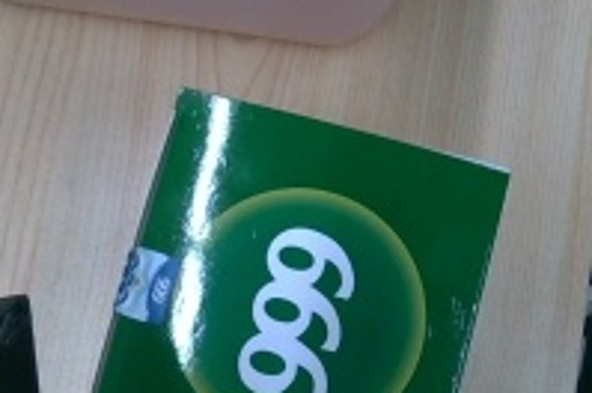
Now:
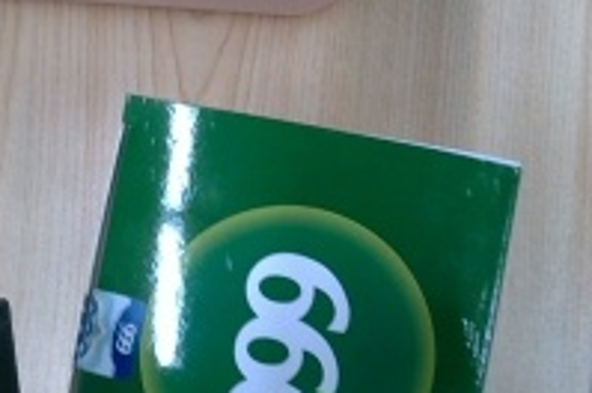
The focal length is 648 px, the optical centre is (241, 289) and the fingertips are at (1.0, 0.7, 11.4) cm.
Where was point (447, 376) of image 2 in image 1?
[435, 346]
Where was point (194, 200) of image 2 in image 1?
[229, 178]
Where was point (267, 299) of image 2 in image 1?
[285, 266]
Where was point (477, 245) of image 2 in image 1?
[469, 236]
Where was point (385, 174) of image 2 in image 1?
[392, 169]
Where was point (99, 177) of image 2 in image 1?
[140, 171]
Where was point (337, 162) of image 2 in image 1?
[353, 155]
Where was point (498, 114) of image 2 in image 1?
[502, 145]
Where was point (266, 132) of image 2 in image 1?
[294, 126]
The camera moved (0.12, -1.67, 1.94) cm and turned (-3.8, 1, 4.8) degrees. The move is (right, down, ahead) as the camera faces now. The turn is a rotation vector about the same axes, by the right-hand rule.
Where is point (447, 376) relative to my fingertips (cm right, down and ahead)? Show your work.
Same point in image 1: (435, 346)
Lens distortion: small
Without the rotation = (435, 346) rotated by (3.8, -1, -4.8) degrees = (424, 287)
Parallax in y = 287 - 376 = -89 px
Pixels from centre = 287 - 289 = -2 px
Depth = (focal length × move down - pixels from centre × move ahead) / parallax = (648 × (-1.67) - (-2) × 1.94) / (-89) = (-1082.16 - (-3.88)) / (-89) = -1078.28 / (-89) = 12.1 cm
Right of the camera = (x - centre x) × depth / focal length = (447 - 241) × 12.1 / 648 = 3.8 cm
Down from the camera = (y - centre y) × depth / focal length = (376 - 289) × 12.1 / 648 = 1.6 cm
From the fingertips = (right, down, depth) - fingertips = (3.8, 1.6, 12.1) - (1.0, 0.7, 11.4) = (2.8, 0.9, 0.7) cm
Would the fingertips close on that exact spot? maybe
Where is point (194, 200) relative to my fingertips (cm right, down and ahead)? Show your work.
Same point in image 1: (229, 178)
Lens distortion: small
Without the rotation = (229, 178) rotated by (3.8, -1, -4.8) degrees = (206, 135)
Parallax in y = 135 - 200 = -65 px
Pixels from centre = 135 - 289 = -154 px
Depth = (focal length × move down - pixels from centre × move ahead) / parallax = (648 × (-1.67) - (-154) × 1.94) / (-65) = (-1082.16 - (-298.76)) / (-65) = -783.4 / (-65) = 12.1 cm
Right of the camera = (x - centre x) × depth / focal length = (194 - 241) × 12.1 / 648 = -0.9 cm
Down from the camera = (y - centre y) × depth / focal length = (200 - 289) × 12.1 / 648 = -1.7 cm
From the fingertips = (right, down, depth) - fingertips = (-0.9, -1.7, 12.1) - (1.0, 0.7, 11.4) = (-1.9, -2.4, 0.7) cm
Would the fingertips close on that exact spot? no
